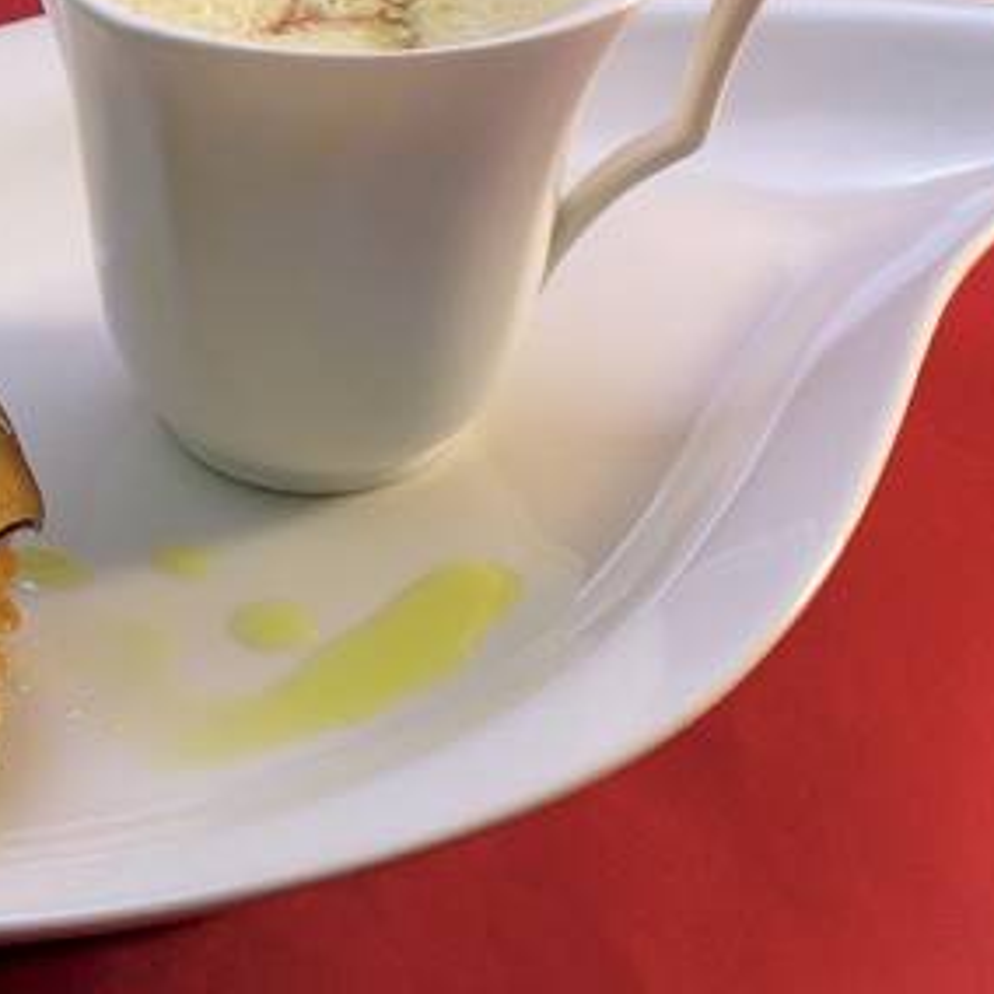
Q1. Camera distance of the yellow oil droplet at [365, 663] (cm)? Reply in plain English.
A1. The depth is 46.4 centimeters.

